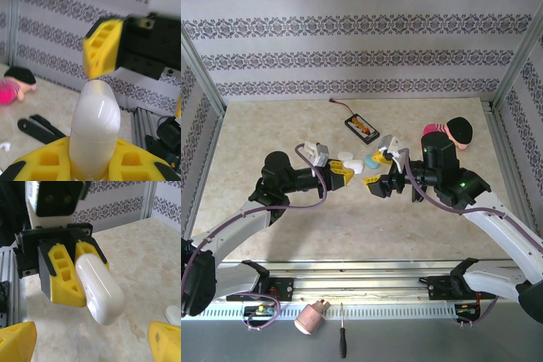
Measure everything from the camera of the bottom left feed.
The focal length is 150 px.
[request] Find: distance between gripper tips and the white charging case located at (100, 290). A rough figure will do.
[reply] Around 3 cm.
